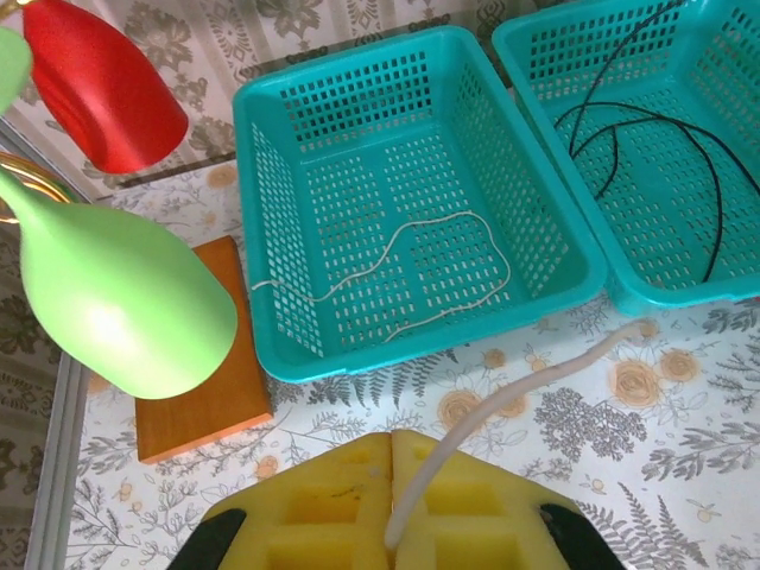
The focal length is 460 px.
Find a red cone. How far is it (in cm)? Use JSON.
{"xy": [101, 83], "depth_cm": 30.4}
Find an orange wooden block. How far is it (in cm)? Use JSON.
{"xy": [216, 410], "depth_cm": 41.1}
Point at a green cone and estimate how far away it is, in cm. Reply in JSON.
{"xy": [113, 291], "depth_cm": 20.2}
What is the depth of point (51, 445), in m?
0.444
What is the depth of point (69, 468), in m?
0.424
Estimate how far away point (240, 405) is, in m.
0.411
